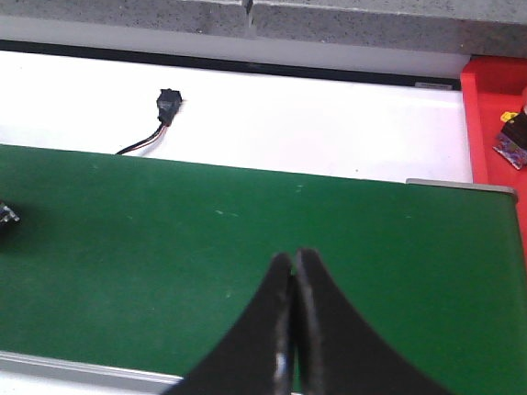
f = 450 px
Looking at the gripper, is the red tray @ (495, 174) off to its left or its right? Horizontally, the red tray @ (495, 174) is offset from the gripper to the right.
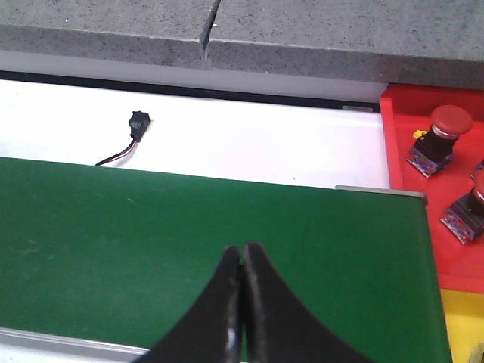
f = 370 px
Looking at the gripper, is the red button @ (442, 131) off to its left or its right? Horizontally, the red button @ (442, 131) is offset from the gripper to the right.
